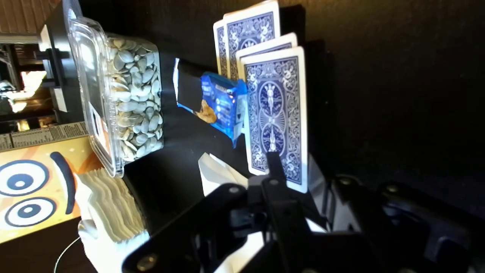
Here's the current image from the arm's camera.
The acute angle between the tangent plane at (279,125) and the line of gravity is 86 deg.
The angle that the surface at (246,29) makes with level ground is 4 deg.
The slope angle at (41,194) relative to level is 88 deg.
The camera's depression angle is 37 deg.
